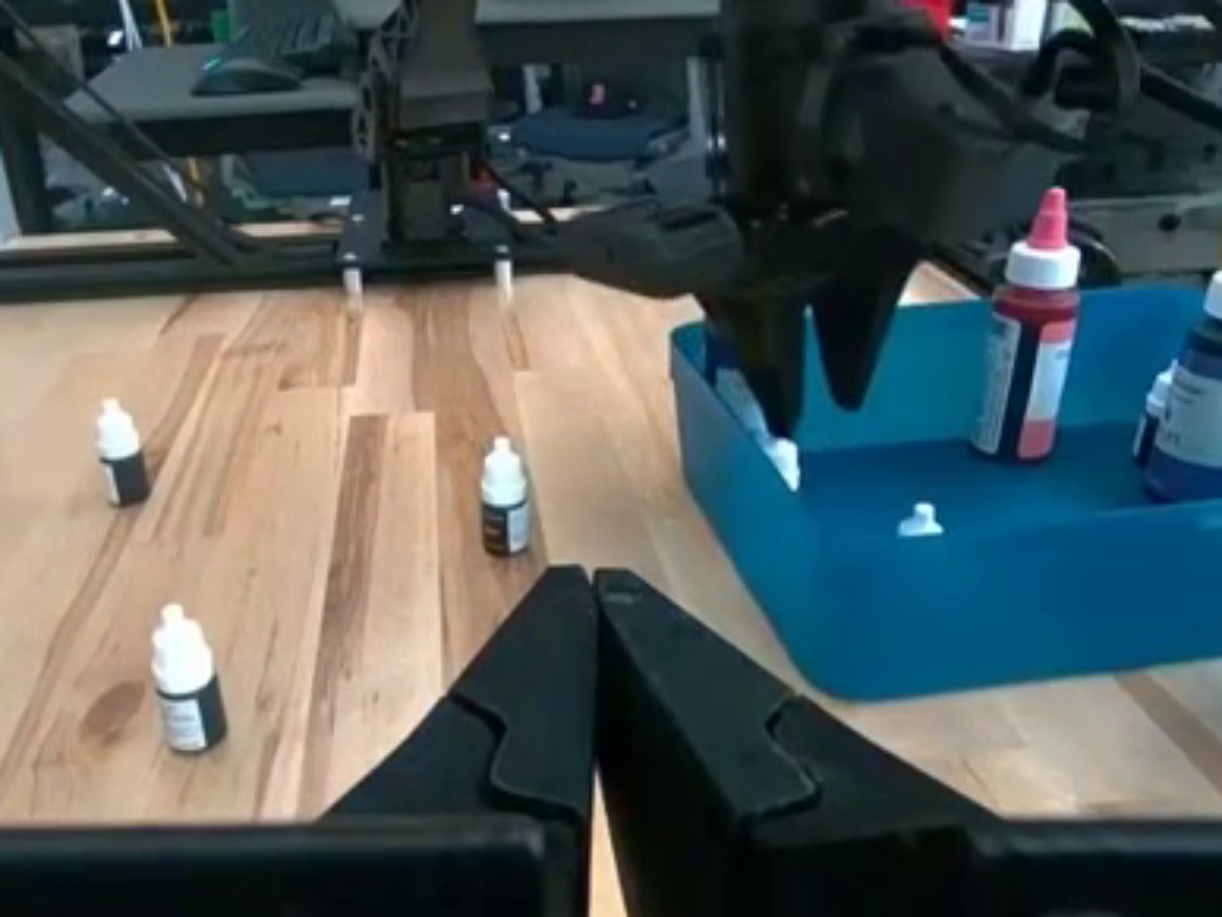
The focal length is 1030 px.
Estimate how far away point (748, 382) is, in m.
0.378
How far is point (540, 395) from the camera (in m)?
0.555
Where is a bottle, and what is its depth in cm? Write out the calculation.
Pixel: (1034, 307)
Edges: (993, 317), (1071, 329)
Size in pixels = √((1071 - 993)² + (329 - 317)²) = 79 px
Actual size ≈ 3.2 cm
Distance from the camera = focal length · actual size / size in pixels = 1030 · 3.2 / 79 = 41.7 cm
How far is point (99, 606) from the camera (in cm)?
39.5
